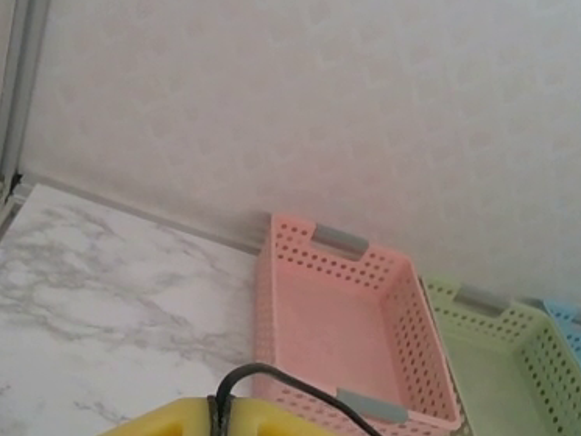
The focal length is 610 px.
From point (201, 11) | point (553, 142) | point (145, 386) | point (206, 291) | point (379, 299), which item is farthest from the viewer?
point (379, 299)

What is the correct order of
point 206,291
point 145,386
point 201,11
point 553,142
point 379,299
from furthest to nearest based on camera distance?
point 379,299
point 553,142
point 206,291
point 201,11
point 145,386

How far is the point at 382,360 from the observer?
79.5 cm

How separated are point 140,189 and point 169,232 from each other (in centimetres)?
7.8

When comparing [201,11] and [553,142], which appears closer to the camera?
[201,11]

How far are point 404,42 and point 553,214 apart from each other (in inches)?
13.14

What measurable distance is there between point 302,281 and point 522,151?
1.079 feet

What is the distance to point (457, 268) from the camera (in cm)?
93.2

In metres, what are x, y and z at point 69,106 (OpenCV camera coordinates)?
(-0.291, -0.147, 0.777)

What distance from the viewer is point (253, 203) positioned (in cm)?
86.2

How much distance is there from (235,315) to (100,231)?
0.21m

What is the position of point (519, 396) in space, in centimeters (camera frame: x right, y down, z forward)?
(31.0, 24.4, 85.7)

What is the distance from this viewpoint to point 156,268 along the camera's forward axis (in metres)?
0.76

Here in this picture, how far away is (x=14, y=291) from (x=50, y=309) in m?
0.04

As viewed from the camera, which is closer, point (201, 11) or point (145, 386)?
point (145, 386)

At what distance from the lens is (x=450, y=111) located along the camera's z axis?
78.6 cm

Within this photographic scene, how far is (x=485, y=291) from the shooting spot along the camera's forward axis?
0.88m

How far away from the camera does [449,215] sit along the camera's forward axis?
87.7 centimetres

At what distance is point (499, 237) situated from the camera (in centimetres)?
90.0

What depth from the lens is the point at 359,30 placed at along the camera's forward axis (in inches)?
28.62

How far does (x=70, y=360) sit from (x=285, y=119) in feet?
1.31

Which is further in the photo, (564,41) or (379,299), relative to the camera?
(379,299)

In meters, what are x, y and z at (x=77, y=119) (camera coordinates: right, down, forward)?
(-0.284, -0.132, 0.787)
